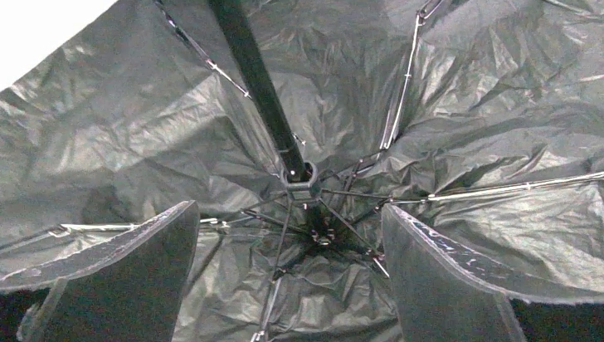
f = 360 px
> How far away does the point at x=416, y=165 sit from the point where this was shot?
About 28.7 centimetres.
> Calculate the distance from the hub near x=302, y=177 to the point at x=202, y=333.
About 17.3 centimetres.
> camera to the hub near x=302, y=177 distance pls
About 18.5 centimetres.
